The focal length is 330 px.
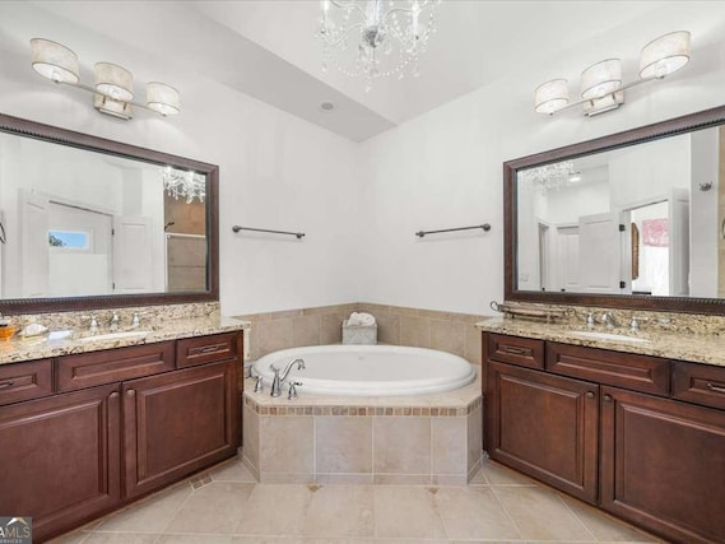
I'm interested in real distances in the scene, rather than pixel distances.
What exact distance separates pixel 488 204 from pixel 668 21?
132 cm

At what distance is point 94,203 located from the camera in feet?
6.40

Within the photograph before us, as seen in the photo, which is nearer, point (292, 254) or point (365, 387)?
point (365, 387)

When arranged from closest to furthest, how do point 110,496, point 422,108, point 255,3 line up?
point 110,496, point 255,3, point 422,108

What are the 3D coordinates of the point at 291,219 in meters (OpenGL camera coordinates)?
(-0.64, 0.47, -2.91)

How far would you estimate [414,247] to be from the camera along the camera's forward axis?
9.85 feet

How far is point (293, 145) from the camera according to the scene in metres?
2.90

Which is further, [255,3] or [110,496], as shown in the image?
[255,3]

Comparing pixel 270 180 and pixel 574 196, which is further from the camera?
pixel 270 180

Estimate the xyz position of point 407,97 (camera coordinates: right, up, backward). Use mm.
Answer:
(384, 1518, -2843)

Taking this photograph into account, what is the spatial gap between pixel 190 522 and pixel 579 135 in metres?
3.13

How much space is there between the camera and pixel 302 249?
3.00m

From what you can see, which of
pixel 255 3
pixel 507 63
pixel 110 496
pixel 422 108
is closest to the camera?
pixel 110 496

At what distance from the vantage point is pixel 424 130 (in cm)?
290

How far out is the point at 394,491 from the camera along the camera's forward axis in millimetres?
1824

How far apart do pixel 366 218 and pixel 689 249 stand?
95.2 inches

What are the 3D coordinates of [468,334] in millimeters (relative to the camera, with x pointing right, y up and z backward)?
(834, -493, -2597)

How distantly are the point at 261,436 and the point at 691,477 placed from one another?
1997mm

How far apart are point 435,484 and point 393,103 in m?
2.87

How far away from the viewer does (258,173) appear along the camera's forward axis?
2677 millimetres

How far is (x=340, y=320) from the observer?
10.6ft

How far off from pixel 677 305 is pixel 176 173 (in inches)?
124

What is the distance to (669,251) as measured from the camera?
182 cm
